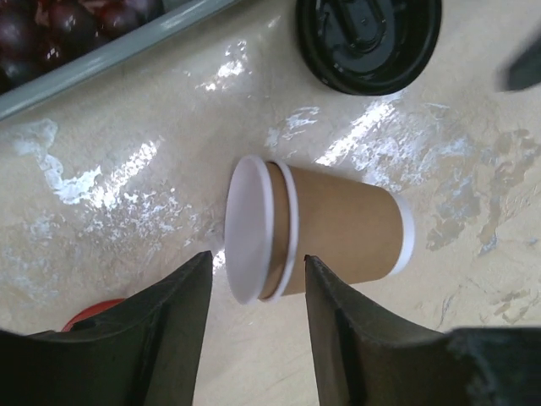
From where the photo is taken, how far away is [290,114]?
231mm

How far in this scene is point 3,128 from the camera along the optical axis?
0.656 feet

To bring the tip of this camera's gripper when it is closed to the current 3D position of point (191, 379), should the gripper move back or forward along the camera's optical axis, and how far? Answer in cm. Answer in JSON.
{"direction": "back", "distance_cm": 3.9}

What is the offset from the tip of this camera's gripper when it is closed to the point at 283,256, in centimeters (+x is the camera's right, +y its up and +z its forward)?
(1.2, -0.2, 2.1)

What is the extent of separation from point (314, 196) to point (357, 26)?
112 millimetres

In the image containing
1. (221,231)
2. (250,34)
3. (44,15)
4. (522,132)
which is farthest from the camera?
(522,132)

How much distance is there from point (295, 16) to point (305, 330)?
0.24 m

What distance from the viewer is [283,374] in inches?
11.56

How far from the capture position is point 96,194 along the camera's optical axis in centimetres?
22.1

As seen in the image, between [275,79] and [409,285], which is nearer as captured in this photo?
[275,79]

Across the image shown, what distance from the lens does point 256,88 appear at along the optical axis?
22.2 centimetres

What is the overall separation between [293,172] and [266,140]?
5.6cm

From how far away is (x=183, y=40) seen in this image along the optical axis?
0.674ft

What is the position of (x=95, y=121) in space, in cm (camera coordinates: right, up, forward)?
(-11.5, 5.4, 20.9)

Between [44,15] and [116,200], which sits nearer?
[44,15]

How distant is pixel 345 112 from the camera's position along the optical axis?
23.8cm

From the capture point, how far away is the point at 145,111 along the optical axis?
0.698 ft

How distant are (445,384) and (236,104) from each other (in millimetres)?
211

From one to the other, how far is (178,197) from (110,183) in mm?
46

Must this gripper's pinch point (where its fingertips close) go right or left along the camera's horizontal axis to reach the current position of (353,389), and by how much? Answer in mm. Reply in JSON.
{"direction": "right", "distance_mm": 23}

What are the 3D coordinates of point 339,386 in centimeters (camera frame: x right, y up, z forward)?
(1.4, -4.0, 7.3)

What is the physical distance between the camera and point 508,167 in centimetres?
27.9

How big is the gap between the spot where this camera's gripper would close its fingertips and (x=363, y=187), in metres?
0.10

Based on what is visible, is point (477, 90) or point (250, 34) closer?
point (250, 34)

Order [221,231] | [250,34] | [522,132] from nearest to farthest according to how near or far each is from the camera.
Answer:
[250,34] < [221,231] < [522,132]

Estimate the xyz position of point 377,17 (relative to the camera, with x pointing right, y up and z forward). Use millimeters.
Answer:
(63, 118, 204)

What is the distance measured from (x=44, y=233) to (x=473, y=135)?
1.079 ft
